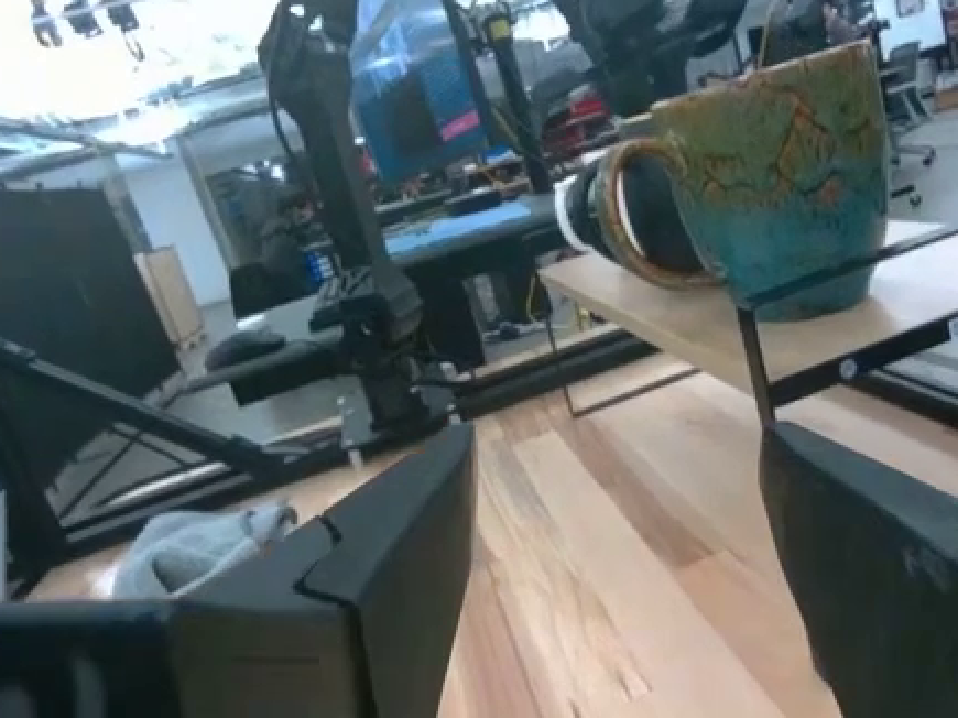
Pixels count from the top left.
fingertip move to the mug at pixel 765,144:
Right by 3.1 in, then up by 0.8 in, then forward by 8.3 in.
